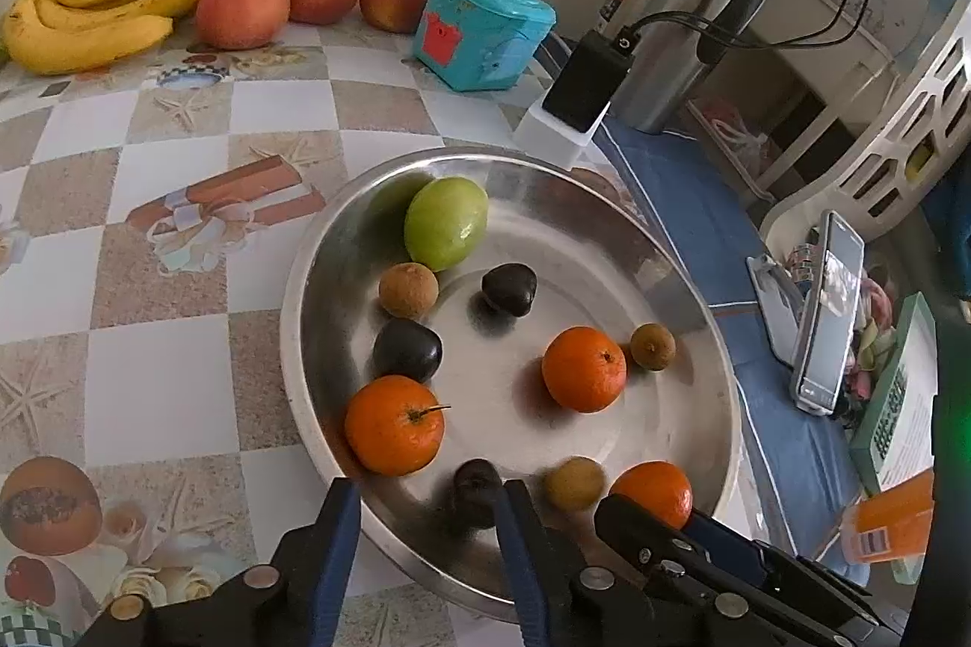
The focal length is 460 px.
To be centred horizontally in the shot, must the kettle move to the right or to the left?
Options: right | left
left
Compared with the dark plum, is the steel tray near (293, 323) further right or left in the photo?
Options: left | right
left
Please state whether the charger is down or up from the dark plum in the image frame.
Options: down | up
up
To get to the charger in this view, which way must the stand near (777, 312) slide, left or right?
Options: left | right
left
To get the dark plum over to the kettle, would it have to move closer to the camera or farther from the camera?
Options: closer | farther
farther
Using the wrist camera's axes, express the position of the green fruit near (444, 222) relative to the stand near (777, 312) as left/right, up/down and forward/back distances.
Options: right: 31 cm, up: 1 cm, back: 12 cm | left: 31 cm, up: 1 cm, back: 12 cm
left: 31 cm, up: 1 cm, back: 12 cm
